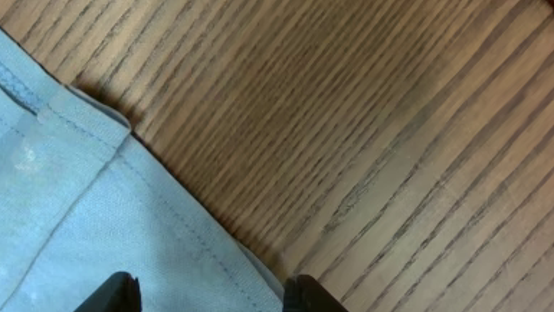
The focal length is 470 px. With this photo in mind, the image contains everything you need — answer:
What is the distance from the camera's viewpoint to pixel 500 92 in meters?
0.177

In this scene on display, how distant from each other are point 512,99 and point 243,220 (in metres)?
0.106

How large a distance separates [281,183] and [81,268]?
0.084m

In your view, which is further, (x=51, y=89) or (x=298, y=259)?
(x=298, y=259)

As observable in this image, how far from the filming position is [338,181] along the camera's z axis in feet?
0.587

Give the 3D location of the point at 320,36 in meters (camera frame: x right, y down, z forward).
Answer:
(0.015, -0.042, 0.165)

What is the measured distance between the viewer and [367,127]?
0.175m

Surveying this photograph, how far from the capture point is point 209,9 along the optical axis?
0.518 feet

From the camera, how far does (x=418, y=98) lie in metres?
0.174

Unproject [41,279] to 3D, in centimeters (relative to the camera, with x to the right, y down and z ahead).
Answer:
(-9.2, 4.9, 17.5)

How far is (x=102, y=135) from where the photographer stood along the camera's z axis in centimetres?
16.4

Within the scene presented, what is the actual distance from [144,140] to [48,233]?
0.174 feet

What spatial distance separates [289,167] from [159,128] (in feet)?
0.165

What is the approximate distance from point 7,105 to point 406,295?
0.550 ft

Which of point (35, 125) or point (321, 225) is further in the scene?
point (321, 225)

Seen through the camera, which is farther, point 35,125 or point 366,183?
point 366,183

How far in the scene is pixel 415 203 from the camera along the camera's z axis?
18.4 centimetres

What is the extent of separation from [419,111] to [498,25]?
0.039 meters

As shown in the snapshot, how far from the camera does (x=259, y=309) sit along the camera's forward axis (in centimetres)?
18.7

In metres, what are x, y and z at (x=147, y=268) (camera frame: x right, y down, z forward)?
(-0.050, 0.044, 0.179)

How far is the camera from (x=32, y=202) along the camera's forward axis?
16.7 cm
